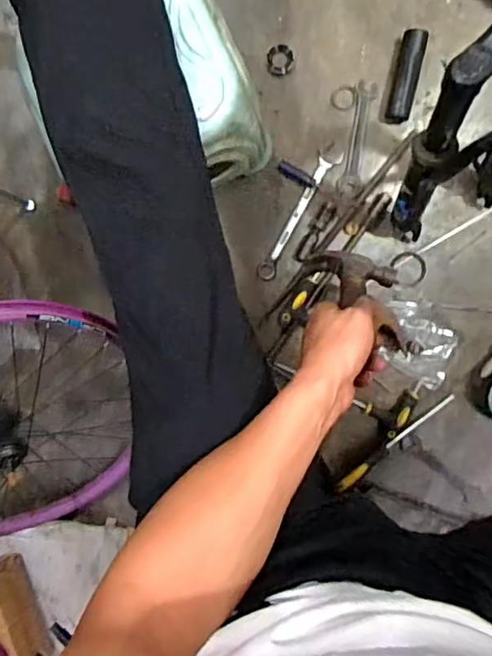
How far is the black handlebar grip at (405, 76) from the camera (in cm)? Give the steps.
Edges: (417, 27), (393, 125)
Physical span parallel to the image plane ≈ 13.7 cm
Span in pixels = √((417 − 393)² + (125 − 27)²) = 101 px
Focal length ≈ 570 px
Depth = focal length × physical span / span in pixels = 570 × 13.7 / 101 = 77.3 cm
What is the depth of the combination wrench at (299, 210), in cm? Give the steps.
Edges: (331, 154), (261, 279)
Physical span parallel to the image plane ≈ 20.7 cm
Span in pixels = √((331 − 261)² + (279 − 154)²) = 143 px
Depth = focal length × physical span / span in pixels = 570 × 20.7 / 143 = 82.5 cm
